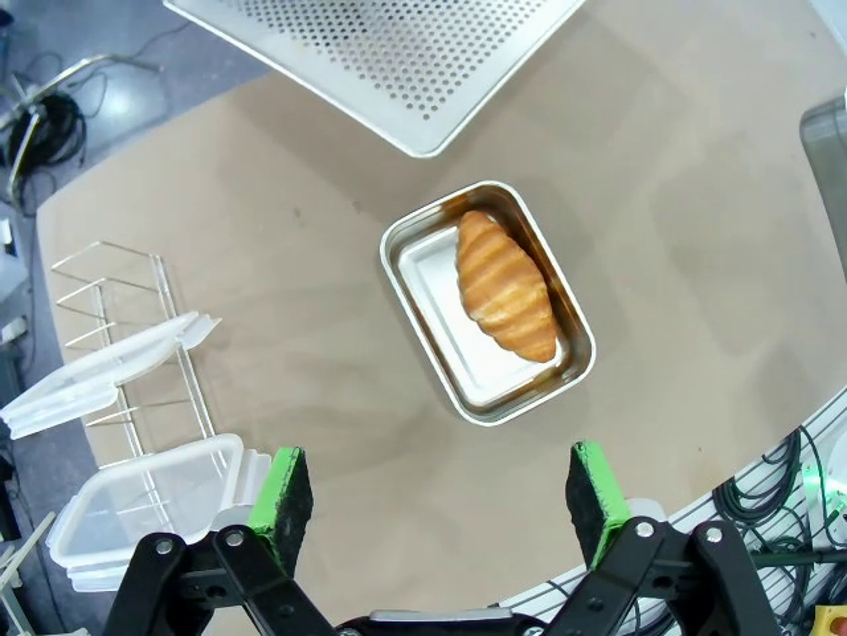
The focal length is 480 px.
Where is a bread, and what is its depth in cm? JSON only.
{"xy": [500, 281], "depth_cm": 39.0}
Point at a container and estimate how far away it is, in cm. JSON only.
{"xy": [492, 384], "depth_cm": 42.7}
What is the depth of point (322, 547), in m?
0.42
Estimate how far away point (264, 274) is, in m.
0.44
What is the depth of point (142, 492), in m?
0.38
